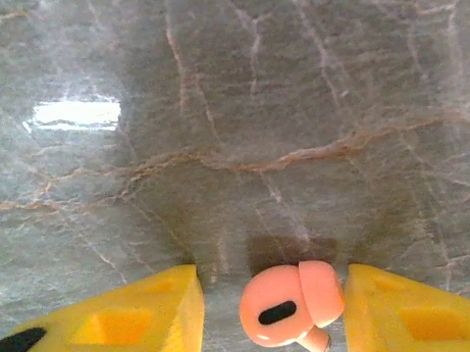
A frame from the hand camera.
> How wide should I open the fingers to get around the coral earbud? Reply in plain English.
0.8 inches
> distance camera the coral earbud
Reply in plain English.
The coral earbud sits about 3.2 inches away.
